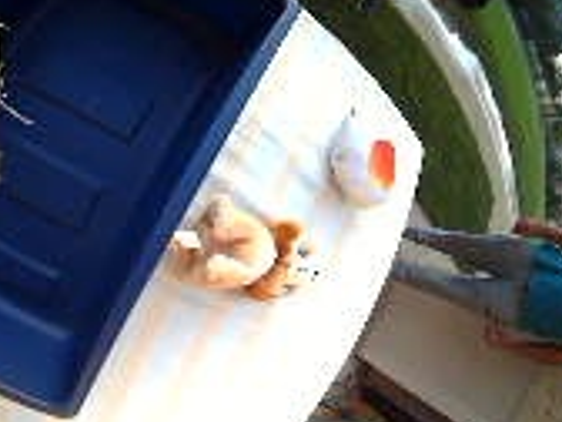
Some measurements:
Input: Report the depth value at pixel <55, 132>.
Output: 15.5 centimeters
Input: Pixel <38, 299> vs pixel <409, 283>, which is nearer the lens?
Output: pixel <38, 299>
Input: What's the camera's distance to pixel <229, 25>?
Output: 22.0 centimeters
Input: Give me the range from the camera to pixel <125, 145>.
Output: 19.4 centimeters
